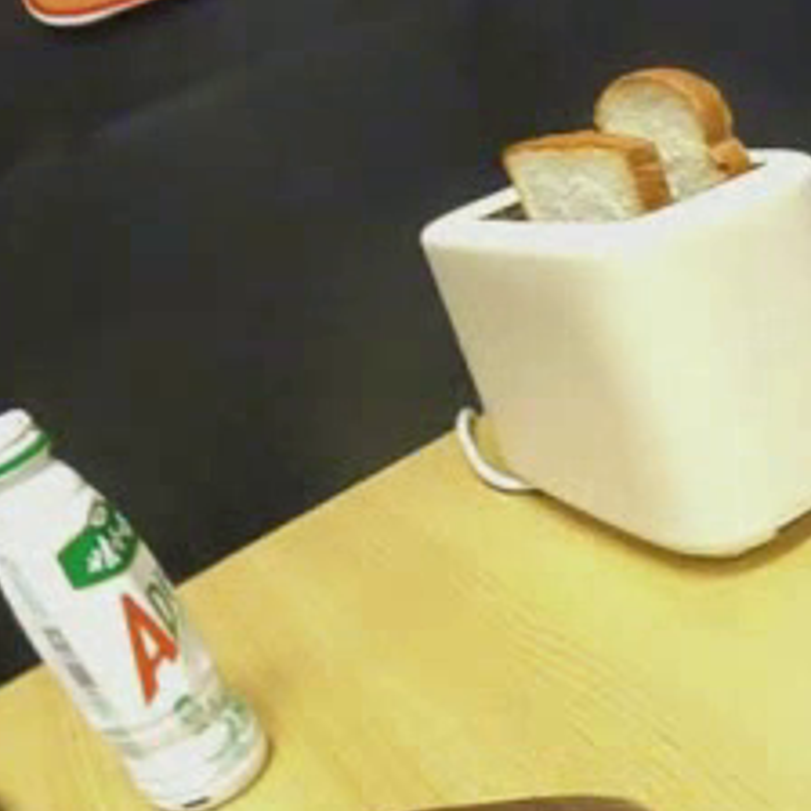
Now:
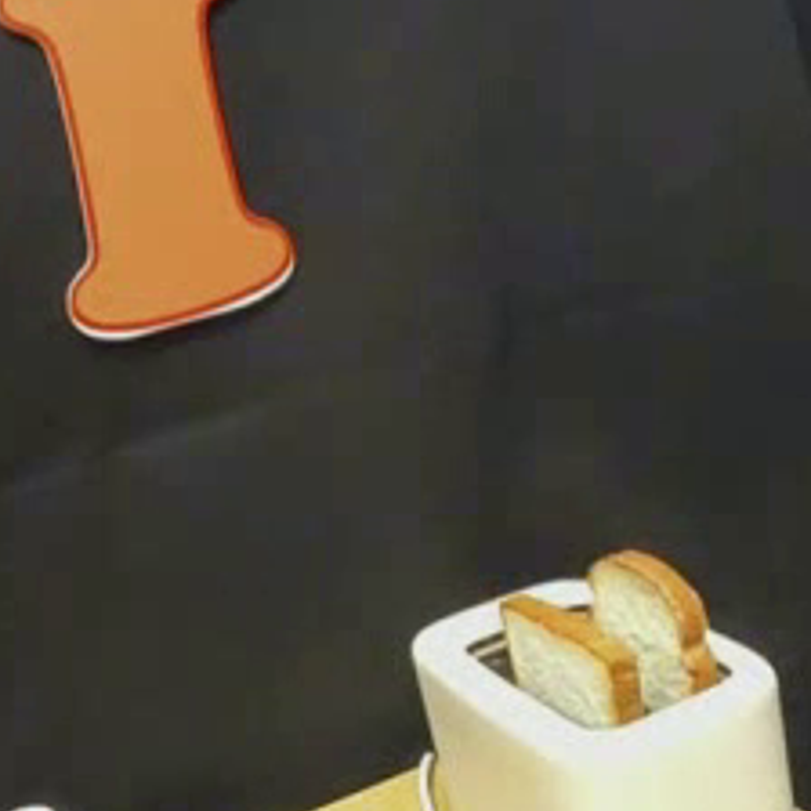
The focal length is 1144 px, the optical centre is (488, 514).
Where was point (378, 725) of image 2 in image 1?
[412, 380]
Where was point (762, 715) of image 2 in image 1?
[808, 202]
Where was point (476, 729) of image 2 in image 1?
[496, 287]
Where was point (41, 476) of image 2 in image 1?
[16, 175]
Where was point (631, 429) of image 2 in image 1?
hidden
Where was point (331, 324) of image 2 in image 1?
out of view
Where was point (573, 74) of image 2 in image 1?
out of view
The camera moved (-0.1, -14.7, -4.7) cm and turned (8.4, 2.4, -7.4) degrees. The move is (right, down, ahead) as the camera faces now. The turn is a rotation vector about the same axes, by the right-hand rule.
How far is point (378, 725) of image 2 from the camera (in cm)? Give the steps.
Same point in image 1: (412, 380)
Lens distortion: too large to triangulate
Estimated depth: about 80.9 cm
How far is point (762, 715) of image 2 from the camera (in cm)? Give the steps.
Same point in image 1: (808, 202)
Lens distortion: too large to triangulate
Estimated depth: about 44.9 cm
